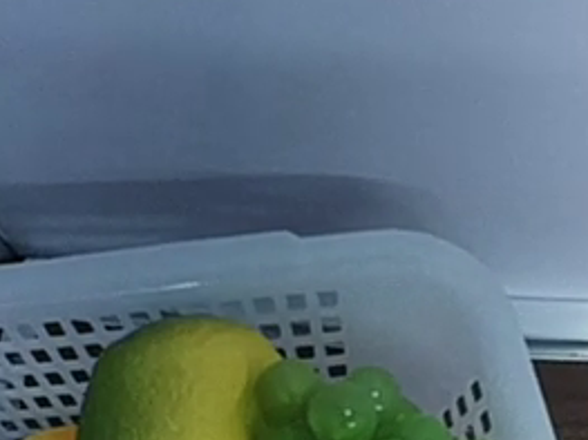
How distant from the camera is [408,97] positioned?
0.240 m

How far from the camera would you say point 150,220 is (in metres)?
0.334

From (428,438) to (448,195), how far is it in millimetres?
115

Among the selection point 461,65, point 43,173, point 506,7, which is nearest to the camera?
point 506,7

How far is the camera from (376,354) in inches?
10.28

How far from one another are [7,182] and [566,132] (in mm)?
237

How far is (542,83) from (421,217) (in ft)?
0.284

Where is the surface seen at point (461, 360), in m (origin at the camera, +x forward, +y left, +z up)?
(0.228, -0.052, -0.044)

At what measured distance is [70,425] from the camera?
0.940ft

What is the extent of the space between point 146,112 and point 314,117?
6.2cm

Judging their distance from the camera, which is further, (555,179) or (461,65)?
(555,179)

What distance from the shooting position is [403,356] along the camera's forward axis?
10.03 inches

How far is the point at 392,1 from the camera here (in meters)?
0.208

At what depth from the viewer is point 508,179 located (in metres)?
0.268

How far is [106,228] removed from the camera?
34.9cm

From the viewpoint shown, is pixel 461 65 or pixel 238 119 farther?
pixel 238 119

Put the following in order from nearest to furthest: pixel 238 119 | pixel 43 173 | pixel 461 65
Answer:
pixel 461 65 < pixel 238 119 < pixel 43 173

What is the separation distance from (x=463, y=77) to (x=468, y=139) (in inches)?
1.23

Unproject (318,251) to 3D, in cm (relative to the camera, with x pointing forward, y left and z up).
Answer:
(23.8, -0.8, -1.0)

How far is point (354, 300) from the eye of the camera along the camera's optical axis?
0.243m

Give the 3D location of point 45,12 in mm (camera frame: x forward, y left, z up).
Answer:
(230, 82, 66)

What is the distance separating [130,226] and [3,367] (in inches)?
4.03
